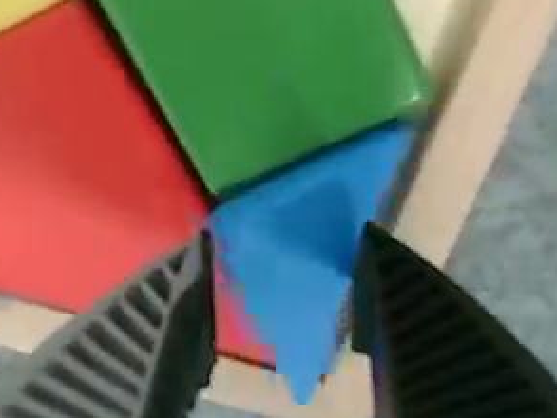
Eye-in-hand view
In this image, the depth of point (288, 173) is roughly 4.9 in.
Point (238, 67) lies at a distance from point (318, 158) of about 0.7 in.
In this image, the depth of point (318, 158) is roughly 4.8 in.
